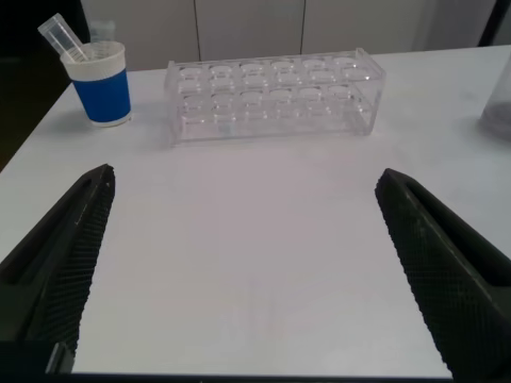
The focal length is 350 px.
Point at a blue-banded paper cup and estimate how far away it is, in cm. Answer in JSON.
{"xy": [97, 76], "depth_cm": 40.8}
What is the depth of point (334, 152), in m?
0.38
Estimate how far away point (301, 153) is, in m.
0.39
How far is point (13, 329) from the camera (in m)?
0.06
